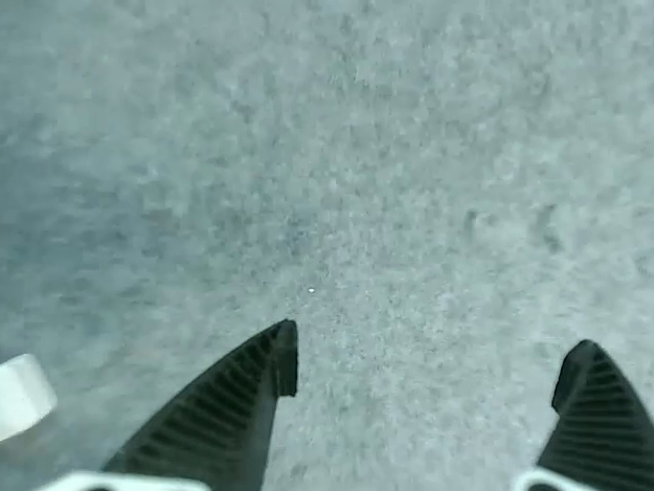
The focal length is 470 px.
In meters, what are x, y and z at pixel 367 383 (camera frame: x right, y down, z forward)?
(0.020, 0.067, 0.229)

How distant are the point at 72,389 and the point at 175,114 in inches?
5.33

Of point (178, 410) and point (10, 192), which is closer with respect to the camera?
point (178, 410)

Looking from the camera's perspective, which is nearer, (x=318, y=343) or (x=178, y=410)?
(x=178, y=410)

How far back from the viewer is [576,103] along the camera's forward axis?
8.80 inches

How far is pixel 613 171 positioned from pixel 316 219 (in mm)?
147

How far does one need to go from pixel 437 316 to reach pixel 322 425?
0.077m

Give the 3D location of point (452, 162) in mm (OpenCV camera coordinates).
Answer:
(59, -39, 222)

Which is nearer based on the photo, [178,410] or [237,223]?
[178,410]

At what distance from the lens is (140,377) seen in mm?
223

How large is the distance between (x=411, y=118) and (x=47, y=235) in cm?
17.3

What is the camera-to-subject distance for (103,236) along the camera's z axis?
0.214 m

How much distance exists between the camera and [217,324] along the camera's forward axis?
22.3cm

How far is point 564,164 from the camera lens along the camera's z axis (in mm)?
226

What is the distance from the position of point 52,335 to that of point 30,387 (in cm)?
2.6

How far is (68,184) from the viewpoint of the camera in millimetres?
212

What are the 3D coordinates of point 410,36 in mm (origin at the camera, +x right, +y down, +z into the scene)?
(39, -96, 218)

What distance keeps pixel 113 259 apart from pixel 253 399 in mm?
146

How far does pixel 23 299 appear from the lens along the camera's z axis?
8.51 inches

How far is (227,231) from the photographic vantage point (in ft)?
0.716

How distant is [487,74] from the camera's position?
22.0cm
